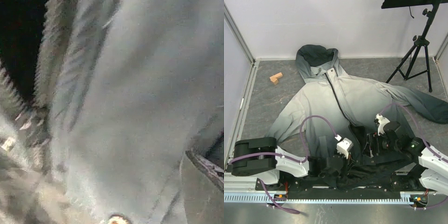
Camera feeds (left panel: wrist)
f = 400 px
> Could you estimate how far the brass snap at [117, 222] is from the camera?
about 17.0 cm
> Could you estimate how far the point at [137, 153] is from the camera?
about 14.9 cm
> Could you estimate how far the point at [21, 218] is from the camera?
about 22.7 cm
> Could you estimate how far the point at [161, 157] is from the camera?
about 14.7 cm
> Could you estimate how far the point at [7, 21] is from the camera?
about 19.2 cm
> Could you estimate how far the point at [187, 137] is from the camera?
about 14.0 cm
